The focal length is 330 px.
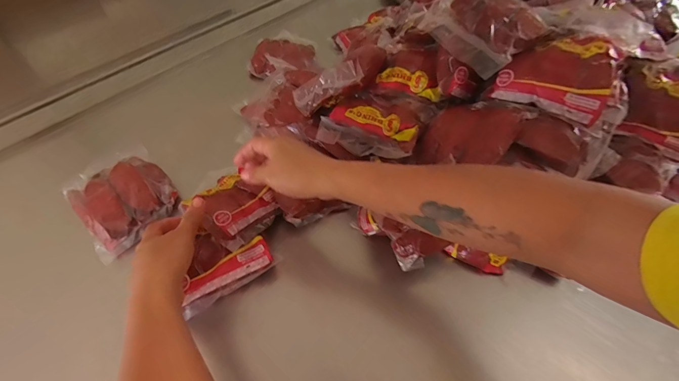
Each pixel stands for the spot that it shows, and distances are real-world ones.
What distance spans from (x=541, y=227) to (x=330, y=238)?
1.143ft

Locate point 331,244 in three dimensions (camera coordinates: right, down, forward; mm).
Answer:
(-14, 91, 558)

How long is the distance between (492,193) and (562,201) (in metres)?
0.05

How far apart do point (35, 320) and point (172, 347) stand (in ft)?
1.66

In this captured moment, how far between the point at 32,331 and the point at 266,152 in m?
0.54

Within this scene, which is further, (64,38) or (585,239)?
(64,38)

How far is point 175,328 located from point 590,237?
32.5 centimetres

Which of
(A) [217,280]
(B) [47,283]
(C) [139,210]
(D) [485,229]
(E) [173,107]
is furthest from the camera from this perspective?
(E) [173,107]

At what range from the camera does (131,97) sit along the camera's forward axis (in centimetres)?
70.3

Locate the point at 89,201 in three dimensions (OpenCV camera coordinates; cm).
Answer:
(-34.3, 1.6, 45.3)

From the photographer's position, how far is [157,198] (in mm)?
466

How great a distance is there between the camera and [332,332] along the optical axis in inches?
35.73

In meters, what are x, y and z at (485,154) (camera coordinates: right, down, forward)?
(0.179, -0.044, 0.405)

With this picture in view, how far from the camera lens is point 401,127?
1.432 ft

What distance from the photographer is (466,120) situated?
424 millimetres

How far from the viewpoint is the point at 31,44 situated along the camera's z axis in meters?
1.02

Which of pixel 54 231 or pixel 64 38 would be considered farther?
pixel 64 38

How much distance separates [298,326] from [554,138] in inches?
29.92

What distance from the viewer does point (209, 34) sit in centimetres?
72.0

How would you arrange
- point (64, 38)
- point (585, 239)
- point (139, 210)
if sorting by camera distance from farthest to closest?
point (64, 38) > point (139, 210) > point (585, 239)

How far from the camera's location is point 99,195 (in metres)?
0.45

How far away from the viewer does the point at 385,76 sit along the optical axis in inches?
18.72

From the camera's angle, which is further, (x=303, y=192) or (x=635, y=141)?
(x=635, y=141)
